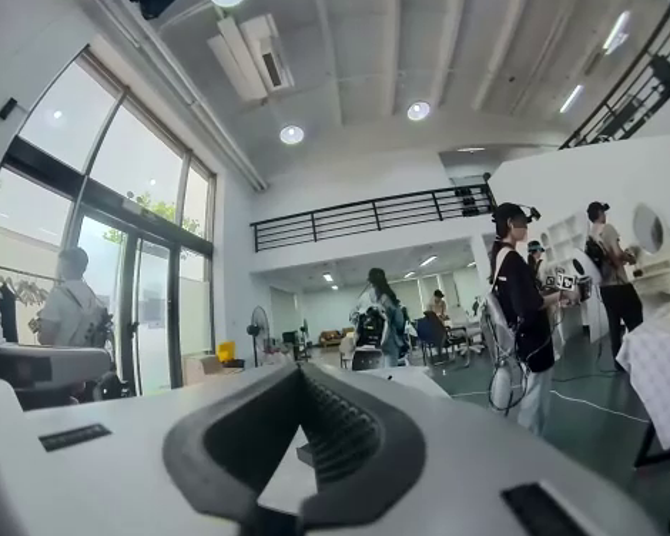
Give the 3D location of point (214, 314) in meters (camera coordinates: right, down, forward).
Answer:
(-2.091, 0.835, 3.358)

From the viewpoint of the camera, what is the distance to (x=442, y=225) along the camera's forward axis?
4.361 metres

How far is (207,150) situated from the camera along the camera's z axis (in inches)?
128.50

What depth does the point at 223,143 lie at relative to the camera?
348.6 cm

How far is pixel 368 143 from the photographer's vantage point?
5008 millimetres

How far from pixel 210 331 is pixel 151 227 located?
2.013 m

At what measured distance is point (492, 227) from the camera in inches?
166.72

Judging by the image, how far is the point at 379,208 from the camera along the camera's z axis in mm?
4723

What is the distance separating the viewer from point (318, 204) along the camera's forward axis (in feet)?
16.130

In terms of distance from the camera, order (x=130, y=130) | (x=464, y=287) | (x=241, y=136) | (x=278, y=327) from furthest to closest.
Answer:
1. (x=464, y=287)
2. (x=278, y=327)
3. (x=241, y=136)
4. (x=130, y=130)

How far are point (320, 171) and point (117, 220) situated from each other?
14.533 feet

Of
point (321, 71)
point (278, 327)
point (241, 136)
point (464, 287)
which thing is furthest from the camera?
point (464, 287)

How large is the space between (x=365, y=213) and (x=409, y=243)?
46.36 inches

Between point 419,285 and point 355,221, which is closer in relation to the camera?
point 355,221

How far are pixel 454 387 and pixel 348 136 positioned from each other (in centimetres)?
568.7

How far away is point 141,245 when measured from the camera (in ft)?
6.732

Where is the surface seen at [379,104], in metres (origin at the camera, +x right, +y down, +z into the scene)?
(1.210, -3.975, 4.504)

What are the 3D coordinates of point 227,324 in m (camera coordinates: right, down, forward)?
(-1.848, 1.001, 3.377)

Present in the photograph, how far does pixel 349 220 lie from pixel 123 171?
4196mm

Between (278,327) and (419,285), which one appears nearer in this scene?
(278,327)

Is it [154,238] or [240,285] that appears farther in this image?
[240,285]

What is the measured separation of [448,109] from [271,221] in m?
5.529

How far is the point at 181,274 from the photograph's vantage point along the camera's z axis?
281.8 cm
